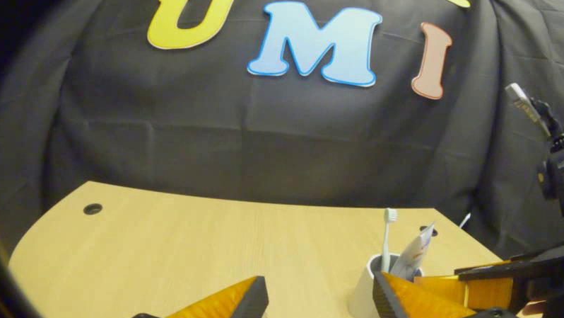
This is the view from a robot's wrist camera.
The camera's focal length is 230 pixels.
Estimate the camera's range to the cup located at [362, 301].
about 24.5 cm
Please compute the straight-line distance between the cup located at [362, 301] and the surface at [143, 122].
about 79.9 cm
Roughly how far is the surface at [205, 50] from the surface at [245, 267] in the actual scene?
about 68.0 cm
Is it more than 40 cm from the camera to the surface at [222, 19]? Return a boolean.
true
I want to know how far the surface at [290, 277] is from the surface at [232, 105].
about 54.6 cm
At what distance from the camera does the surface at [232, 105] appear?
about 66.4 cm
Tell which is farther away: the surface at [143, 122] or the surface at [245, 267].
the surface at [143, 122]
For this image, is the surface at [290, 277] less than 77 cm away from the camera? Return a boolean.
true
